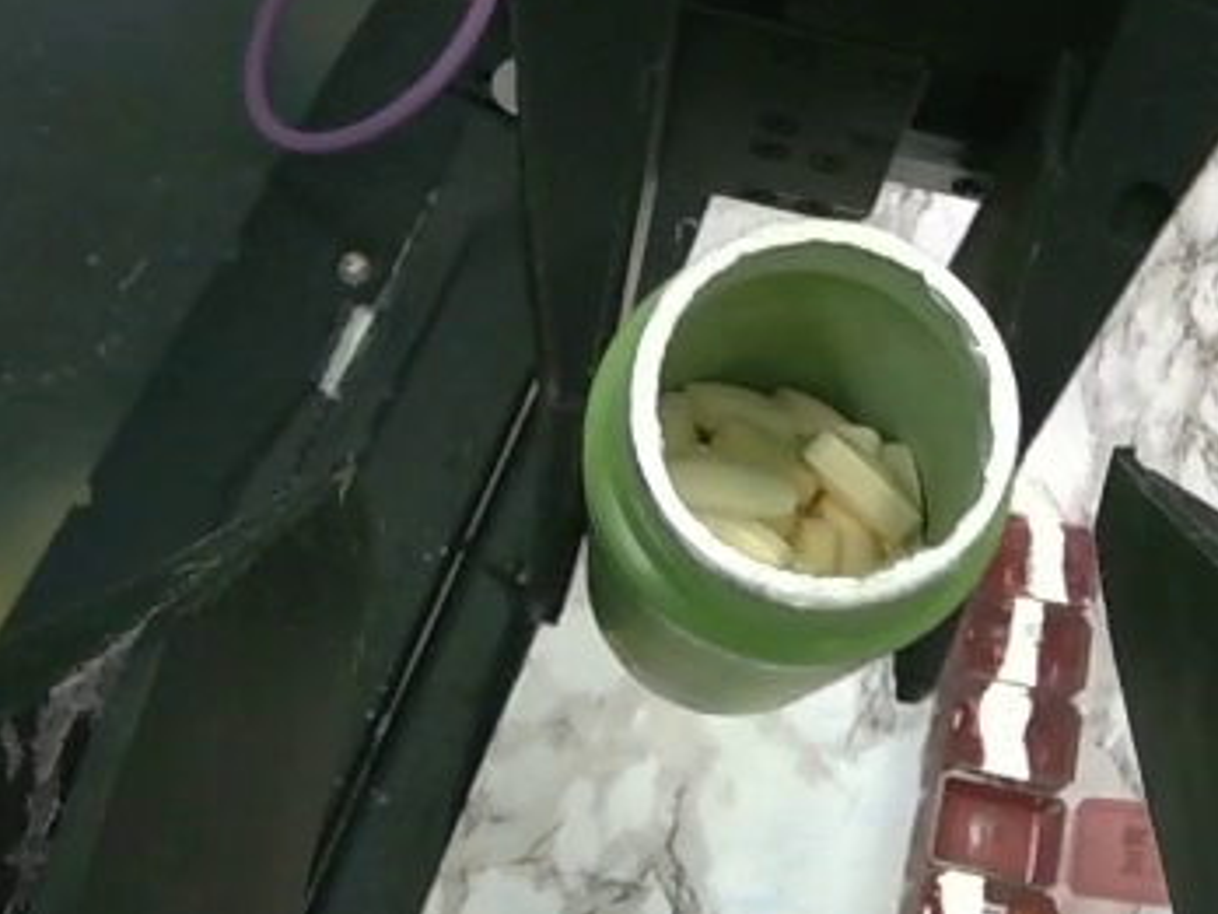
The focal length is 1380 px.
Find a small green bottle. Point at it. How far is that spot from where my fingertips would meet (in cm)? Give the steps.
Where the fingertips would meet: pixel (730, 511), depth ≈ 14.9 cm
Small green bottle: pixel (841, 313), depth ≈ 16.4 cm
Ahead = object depth - fingertip depth = 16.4 - 14.9 = 1.5 cm
Right of the fingertips ≈ 1.3 cm
Down from the fingertips ≈ -2.2 cm
Straight-line distance = √(ahead² + right² + down²) = √(1.5² + 1.3² + (-2.2)²) = 3.0 cm
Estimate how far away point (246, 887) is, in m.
0.115
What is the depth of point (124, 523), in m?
0.452
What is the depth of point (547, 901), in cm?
40.5
